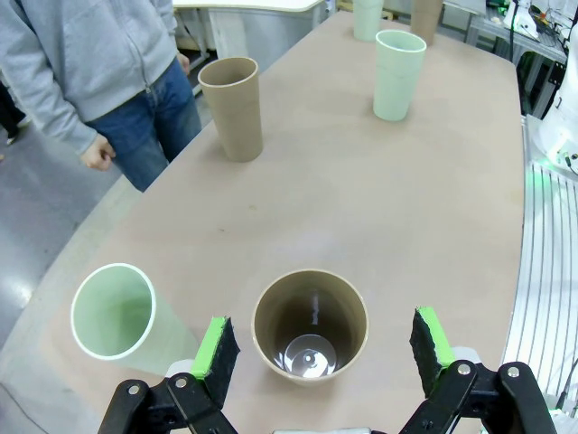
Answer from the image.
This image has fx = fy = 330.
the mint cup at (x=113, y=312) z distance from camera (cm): 29.4
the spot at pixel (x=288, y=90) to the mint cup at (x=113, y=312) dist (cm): 55.4
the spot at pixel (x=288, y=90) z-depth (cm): 66.1
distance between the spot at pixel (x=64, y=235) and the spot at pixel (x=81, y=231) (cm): 13.4
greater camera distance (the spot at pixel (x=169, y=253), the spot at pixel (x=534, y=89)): spot at pixel (x=534, y=89)
